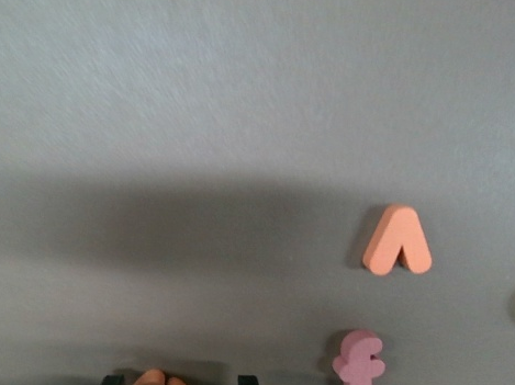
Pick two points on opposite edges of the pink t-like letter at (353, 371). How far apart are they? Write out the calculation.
Actual size ≈ 1.7 cm
Endpoints: (332, 365), (376, 378)
Apparent size = √((376 − 332)² + (378 − 365)²) = 46 px
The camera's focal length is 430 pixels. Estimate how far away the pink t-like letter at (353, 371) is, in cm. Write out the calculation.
Distance = focal length × actual size ÷ apparent size = 430 × 1.7 ÷ 46 = 15.9 cm
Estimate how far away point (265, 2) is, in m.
0.134
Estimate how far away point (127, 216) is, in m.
0.147
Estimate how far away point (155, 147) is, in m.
0.142
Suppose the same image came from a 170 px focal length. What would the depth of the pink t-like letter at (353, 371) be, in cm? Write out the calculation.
Distance = focal length × actual size ÷ apparent size = 170 × 1.7 ÷ 46 = 6.3 cm
